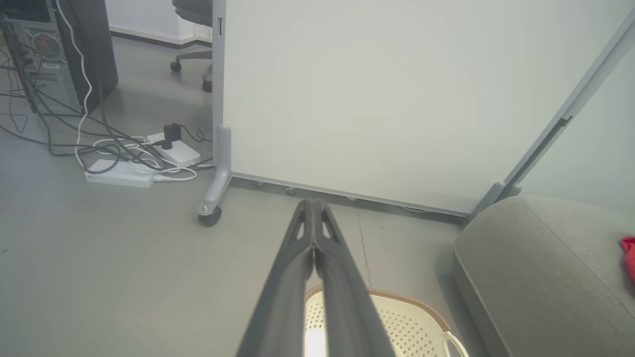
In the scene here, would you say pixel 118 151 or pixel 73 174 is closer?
pixel 73 174

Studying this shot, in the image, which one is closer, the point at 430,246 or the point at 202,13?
the point at 430,246

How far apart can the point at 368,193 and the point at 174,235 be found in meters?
0.626

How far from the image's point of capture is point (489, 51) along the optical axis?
59.1 centimetres

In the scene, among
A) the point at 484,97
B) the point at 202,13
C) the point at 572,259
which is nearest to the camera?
the point at 572,259

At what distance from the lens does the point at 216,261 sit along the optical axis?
0.627 meters

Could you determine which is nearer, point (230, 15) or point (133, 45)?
point (230, 15)

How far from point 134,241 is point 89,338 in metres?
0.240

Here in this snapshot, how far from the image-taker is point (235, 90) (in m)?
0.646

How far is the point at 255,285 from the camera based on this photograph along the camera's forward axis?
1.961 feet

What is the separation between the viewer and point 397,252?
80.0cm

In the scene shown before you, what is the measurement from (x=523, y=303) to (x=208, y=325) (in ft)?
2.126

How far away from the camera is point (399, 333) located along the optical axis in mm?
520

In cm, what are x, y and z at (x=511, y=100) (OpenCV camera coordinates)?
(55.5, -25.5, 67.0)

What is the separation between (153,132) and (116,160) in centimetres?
29.7

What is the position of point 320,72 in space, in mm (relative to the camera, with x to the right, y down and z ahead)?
(7, -303, 620)

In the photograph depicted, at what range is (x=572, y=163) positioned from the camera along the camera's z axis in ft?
2.629

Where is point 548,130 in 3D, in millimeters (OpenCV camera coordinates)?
(727, -185, 730)

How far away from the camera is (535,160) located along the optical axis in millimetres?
792

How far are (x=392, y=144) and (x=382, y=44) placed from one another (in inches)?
11.18

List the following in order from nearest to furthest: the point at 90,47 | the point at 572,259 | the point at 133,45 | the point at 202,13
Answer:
the point at 572,259 → the point at 90,47 → the point at 202,13 → the point at 133,45

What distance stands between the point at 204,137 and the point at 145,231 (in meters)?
0.589

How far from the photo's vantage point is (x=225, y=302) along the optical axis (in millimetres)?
551
